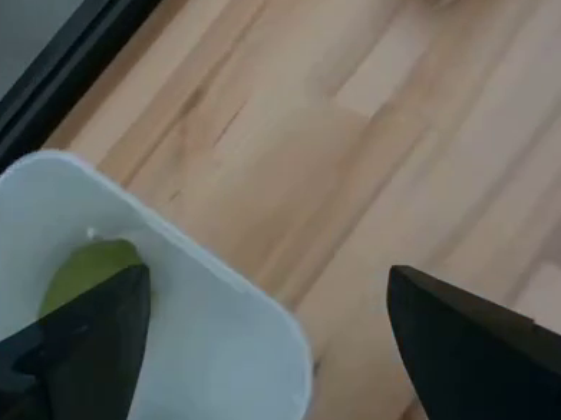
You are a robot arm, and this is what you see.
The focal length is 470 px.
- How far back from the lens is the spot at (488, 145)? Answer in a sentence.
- Its depth is about 222 mm.
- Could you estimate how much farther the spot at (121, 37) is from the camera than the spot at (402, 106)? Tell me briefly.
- Roughly 39 mm.
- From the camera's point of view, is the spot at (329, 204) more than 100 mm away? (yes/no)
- yes
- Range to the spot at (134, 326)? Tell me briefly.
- 90 mm from the camera.
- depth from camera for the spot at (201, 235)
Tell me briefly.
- 233 mm from the camera.
